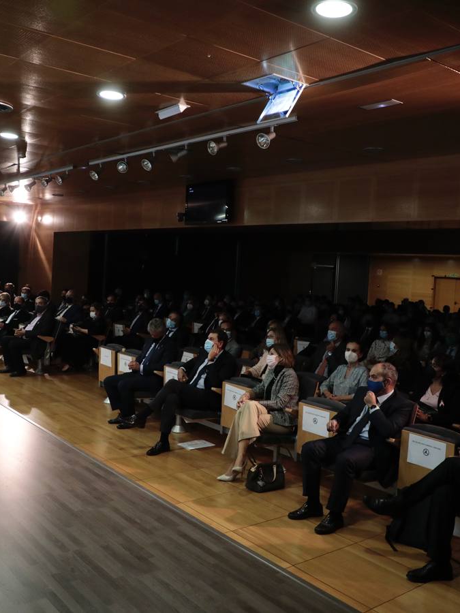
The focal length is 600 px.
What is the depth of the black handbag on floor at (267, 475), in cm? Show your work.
Edges: (245, 477), (285, 477)
Physical size ≈ 30.8 cm
Apparent size = 285 - 245 = 40 px
Distance = focal length × physical size / apparent size = 600 × 30.8 / 40 = 462.0 cm
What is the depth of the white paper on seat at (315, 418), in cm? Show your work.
Edges: (301, 403), (333, 413)
Physical size ≈ 26.6 cm
Apparent size = √((333 - 301)² + (413 - 403)²) = 34 px
Distance = focal length × physical size / apparent size = 600 × 26.6 / 34 = 469.4 cm
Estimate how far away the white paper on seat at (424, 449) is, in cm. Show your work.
Edges: (407, 445), (446, 456)
Physical size ≈ 26.9 cm
Apparent size = √((446 - 407)² + (456 - 445)²) = 41 px
Distance = focal length × physical size / apparent size = 600 × 26.9 / 41 = 393.7 cm
